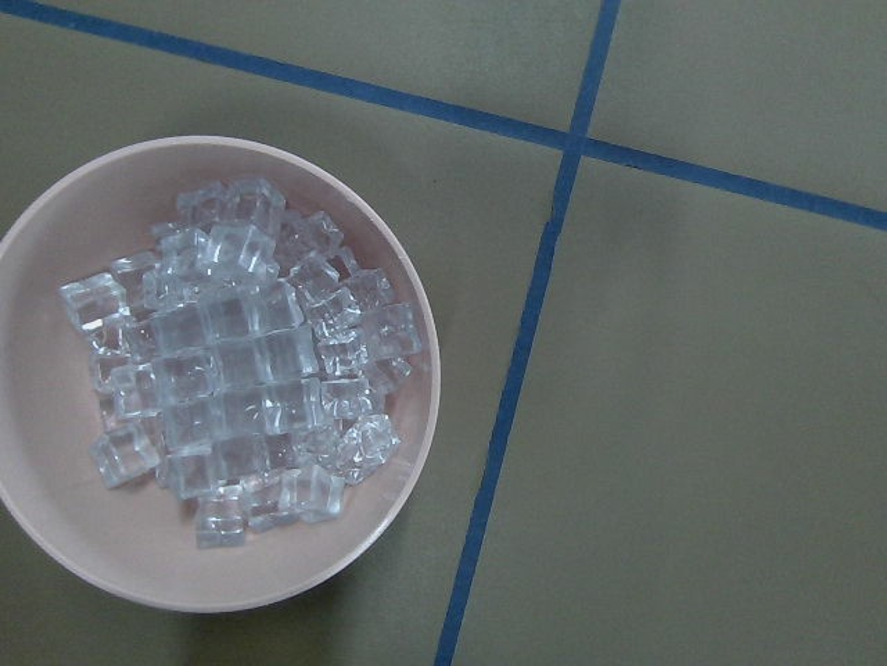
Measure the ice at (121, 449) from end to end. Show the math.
Real size ≈ 2.6 cm
Edges: (113, 430), (135, 477)
Size in pixels = √((135 - 113)² + (477 - 430)²) = 52 px
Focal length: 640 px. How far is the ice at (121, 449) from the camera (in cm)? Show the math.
Depth = focal length × real size / size in pixels = 640 × 2.6 / 52 = 32.0 cm
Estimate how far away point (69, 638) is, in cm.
37.1
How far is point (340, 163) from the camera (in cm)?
36.1
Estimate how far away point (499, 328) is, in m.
0.363
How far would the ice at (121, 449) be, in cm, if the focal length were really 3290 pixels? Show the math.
Depth = focal length × real size / size in pixels = 3290 × 2.6 / 52 = 164.5 cm
